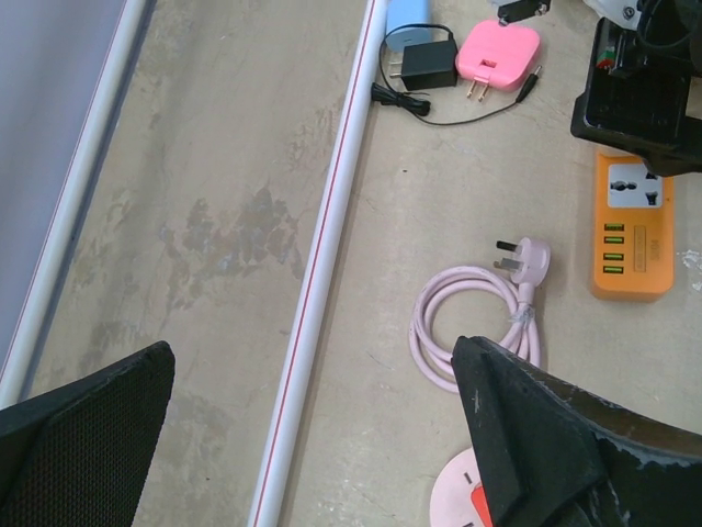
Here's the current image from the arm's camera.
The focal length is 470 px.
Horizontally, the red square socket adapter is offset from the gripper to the right.
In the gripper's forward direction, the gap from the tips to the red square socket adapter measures 35 cm.
